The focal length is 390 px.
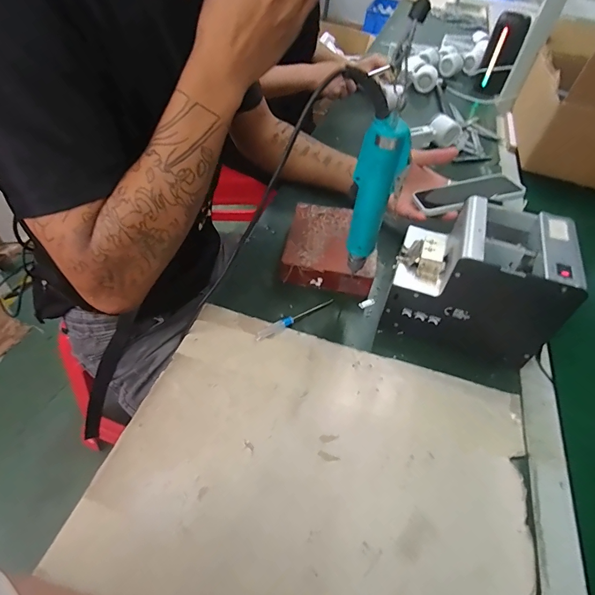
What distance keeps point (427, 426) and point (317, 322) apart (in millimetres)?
183

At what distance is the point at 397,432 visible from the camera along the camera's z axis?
0.419 metres

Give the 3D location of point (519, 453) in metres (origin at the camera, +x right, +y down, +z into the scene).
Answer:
(0.233, 0.164, 0.407)

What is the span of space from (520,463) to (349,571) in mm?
207

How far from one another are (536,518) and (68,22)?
64.6 centimetres

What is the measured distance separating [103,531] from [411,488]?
0.287 meters

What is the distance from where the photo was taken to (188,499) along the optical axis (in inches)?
14.25

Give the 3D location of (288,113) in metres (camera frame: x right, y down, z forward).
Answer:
(-0.021, -0.418, 0.885)

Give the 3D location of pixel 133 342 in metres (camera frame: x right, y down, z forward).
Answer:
(-0.264, 0.072, 0.623)

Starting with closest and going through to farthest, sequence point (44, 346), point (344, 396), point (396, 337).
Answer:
1. point (344, 396)
2. point (396, 337)
3. point (44, 346)

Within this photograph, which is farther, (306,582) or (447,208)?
(447,208)

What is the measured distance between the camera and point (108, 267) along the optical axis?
0.381 m

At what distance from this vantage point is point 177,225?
400 mm

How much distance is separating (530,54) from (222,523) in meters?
1.152

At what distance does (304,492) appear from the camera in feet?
1.222

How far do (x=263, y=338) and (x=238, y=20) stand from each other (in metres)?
0.329

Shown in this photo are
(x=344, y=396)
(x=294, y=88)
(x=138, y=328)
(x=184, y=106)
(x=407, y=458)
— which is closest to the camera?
(x=184, y=106)

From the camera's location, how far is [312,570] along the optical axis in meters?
0.331

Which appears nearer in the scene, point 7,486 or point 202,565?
point 202,565

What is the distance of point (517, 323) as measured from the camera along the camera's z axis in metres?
0.432

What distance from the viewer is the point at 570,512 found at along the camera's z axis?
1.223 feet

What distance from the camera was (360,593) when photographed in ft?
1.064

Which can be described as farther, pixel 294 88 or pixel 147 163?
pixel 294 88
